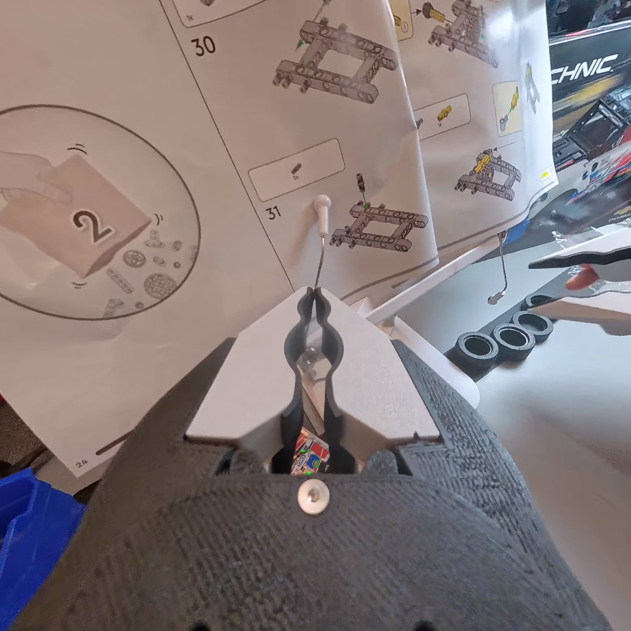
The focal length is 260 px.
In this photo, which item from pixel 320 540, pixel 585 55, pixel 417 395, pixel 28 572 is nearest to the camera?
pixel 320 540

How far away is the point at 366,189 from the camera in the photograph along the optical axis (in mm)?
160

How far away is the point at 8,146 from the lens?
103 mm

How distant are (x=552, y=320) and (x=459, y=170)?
28.3 centimetres

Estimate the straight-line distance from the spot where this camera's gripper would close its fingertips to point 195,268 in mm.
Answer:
65

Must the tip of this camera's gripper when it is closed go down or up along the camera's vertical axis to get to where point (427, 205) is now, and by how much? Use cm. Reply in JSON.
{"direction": "up", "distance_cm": 5.7}

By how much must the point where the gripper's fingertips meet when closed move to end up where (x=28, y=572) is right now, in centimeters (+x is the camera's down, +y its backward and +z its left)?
(18.2, -2.0, 18.7)

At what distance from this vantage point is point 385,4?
133 millimetres

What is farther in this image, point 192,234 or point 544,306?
point 544,306

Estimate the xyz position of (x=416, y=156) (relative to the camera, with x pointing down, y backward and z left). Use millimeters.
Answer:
(-97, -162, -62)

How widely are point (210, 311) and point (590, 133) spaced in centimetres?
50.4

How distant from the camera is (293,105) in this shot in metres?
0.137

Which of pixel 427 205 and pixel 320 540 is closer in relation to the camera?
pixel 320 540

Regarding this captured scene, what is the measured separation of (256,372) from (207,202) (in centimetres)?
9.7

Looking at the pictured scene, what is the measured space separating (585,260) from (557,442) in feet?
0.556

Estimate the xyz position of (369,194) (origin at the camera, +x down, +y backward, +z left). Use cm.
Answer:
(-7.4, -16.2, -3.3)

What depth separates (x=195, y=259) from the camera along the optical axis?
135mm

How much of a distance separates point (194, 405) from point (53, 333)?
94 mm

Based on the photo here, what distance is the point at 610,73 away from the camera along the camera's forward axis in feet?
0.970

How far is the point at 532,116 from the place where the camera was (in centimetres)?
21.5

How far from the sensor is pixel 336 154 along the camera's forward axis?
0.150 m

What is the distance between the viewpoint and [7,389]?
11.1cm

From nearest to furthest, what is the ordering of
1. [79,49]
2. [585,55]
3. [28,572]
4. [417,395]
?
[417,395], [79,49], [28,572], [585,55]

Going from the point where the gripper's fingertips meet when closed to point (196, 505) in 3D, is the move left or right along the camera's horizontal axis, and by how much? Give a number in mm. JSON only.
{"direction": "left", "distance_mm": 22}

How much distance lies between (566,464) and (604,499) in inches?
1.15

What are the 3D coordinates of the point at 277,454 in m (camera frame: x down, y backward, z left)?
(0.146, -0.278, 0.040)

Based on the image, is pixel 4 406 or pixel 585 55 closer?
pixel 585 55
